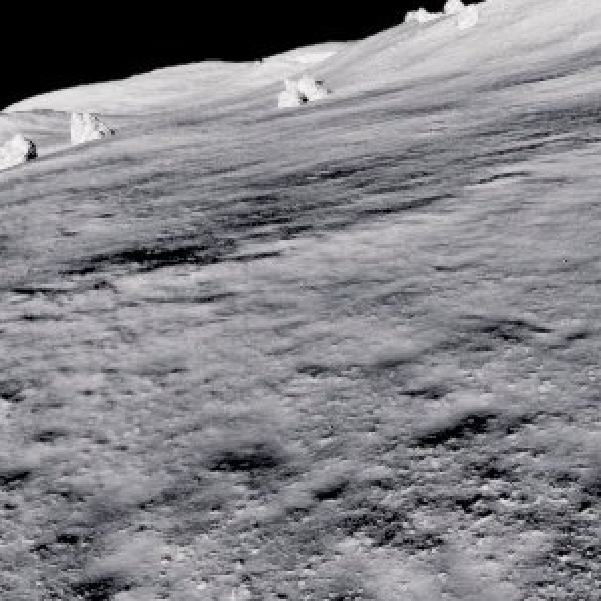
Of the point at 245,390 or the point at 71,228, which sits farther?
the point at 71,228

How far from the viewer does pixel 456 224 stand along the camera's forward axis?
51.4 feet

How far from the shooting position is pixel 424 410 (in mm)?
8435

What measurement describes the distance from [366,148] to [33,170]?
43972 millimetres

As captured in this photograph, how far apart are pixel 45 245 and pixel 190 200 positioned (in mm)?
5973

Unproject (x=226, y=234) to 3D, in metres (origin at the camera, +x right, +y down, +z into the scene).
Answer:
(-2.23, -2.22, 21.20)

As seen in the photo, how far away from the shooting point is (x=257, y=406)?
987 cm

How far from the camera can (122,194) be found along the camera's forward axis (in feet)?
124

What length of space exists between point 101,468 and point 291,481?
289 centimetres

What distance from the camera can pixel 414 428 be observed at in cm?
814

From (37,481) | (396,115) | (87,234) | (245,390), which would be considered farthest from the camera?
(396,115)

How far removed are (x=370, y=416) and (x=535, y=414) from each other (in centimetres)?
212

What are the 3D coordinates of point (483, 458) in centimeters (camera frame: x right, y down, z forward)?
(201, 167, 722)

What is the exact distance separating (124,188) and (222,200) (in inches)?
577

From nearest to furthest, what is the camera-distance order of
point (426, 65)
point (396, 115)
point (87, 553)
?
point (87, 553)
point (396, 115)
point (426, 65)

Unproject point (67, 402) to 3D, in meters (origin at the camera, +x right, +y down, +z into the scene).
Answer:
(-3.67, 1.50, 11.93)

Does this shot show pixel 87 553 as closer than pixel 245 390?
Yes

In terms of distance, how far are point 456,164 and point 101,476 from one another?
17513 mm

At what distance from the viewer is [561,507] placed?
20.4ft

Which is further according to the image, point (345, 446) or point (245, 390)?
point (245, 390)

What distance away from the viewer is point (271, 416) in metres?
9.47

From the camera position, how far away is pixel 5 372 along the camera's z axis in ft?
46.7

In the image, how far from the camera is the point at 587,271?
35.7 ft
